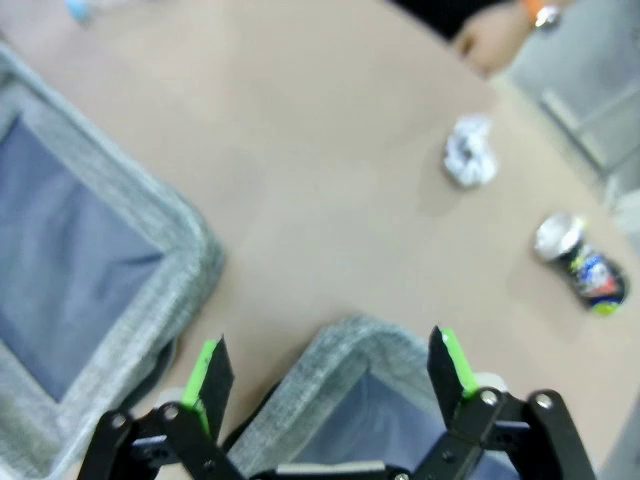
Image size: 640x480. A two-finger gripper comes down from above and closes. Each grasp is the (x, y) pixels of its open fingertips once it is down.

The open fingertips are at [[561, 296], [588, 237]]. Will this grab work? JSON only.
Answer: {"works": true}

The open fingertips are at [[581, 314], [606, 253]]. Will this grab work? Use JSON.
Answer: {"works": true}

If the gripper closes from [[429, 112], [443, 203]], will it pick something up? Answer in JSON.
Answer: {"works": false, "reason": "slips"}

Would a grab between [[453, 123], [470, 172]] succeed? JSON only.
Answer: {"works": false, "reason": "finger_hits_object"}

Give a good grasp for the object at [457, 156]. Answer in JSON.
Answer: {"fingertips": [[454, 114], [473, 202]]}

